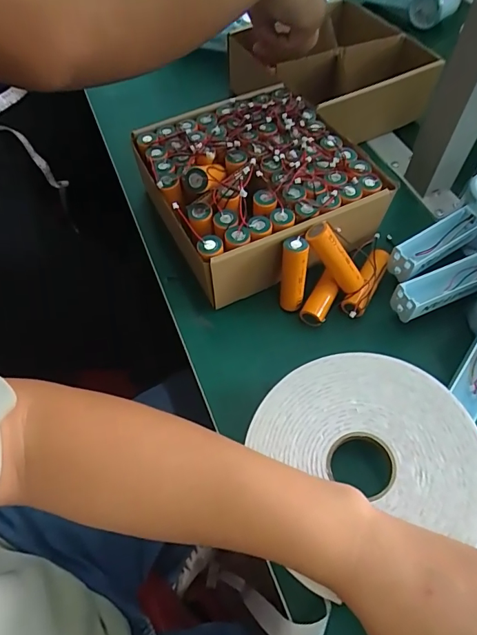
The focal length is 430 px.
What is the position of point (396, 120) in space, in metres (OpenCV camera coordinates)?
(0.184, -0.229, 0.503)

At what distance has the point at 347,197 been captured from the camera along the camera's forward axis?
14.89 inches

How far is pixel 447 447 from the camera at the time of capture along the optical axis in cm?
29.8

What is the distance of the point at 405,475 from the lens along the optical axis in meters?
0.30

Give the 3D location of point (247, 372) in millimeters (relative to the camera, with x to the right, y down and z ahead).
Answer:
(8, 51, 403)

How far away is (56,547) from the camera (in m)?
0.45

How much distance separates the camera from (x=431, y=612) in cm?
21.1

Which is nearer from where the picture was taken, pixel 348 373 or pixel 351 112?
pixel 348 373

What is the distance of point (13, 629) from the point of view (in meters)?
0.26

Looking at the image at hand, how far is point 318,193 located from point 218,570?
0.75 m

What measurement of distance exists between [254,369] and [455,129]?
290 millimetres

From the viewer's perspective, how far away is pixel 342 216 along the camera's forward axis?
1.224ft

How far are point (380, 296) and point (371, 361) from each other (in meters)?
0.10

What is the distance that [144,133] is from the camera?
17.02 inches

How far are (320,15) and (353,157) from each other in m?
0.18

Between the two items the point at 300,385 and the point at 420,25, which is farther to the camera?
the point at 420,25

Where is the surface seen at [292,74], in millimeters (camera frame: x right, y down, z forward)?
(63, -284, 504)

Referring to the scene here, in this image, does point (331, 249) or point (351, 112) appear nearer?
point (331, 249)

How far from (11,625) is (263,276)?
0.31 metres

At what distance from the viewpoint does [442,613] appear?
8.25 inches

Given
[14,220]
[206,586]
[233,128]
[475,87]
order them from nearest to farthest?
1. [475,87]
2. [233,128]
3. [14,220]
4. [206,586]

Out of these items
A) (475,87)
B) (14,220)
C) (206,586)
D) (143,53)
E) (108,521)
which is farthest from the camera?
(206,586)

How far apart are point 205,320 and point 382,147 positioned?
0.30 m
